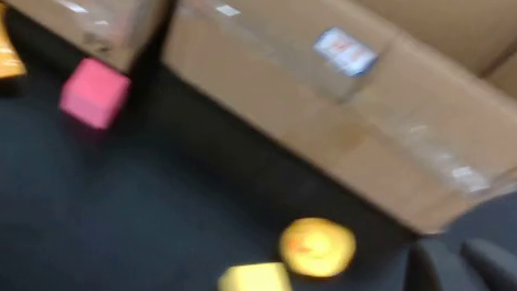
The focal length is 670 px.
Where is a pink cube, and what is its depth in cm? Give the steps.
Position in the image: (95, 90)
Opposite edges: (80, 118), (109, 67)
Size in pixels = √((109 - 80)² + (118 - 67)²) = 59 px
Physical size ≈ 4.9 cm
Distance from the camera = focal length · physical size / size in pixels = 670 · 4.9 / 59 = 55.6 cm
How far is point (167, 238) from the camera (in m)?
0.518
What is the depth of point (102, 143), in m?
0.551
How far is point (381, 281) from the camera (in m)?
0.540
